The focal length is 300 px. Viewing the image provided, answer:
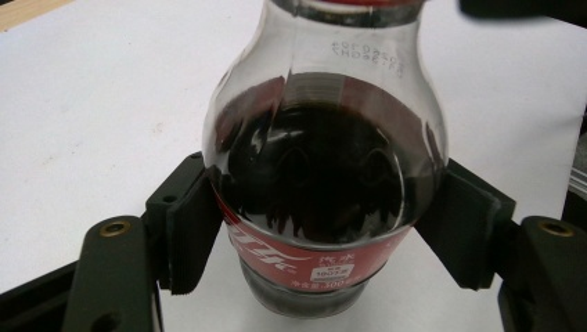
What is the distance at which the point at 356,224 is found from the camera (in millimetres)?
72

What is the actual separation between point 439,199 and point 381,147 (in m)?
0.04

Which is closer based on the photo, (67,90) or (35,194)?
(35,194)

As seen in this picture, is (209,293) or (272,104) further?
(209,293)

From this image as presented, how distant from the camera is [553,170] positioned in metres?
0.23

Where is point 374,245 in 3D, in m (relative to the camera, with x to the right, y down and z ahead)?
(0.020, 0.020, 0.076)

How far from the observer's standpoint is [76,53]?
282 mm

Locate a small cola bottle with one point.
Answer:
(326, 181)

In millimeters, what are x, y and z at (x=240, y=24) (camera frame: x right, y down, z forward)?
(-57, -151, 317)

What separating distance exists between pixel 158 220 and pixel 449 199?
0.08 meters

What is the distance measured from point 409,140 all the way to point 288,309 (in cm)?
10.3

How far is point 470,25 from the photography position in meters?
0.33

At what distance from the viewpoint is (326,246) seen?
0.07 meters

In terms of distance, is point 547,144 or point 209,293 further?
point 547,144

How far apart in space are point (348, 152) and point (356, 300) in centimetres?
13.2

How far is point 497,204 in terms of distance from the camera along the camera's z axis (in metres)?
0.07

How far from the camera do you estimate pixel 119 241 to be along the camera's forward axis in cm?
6.6

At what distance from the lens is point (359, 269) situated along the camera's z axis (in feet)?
0.28
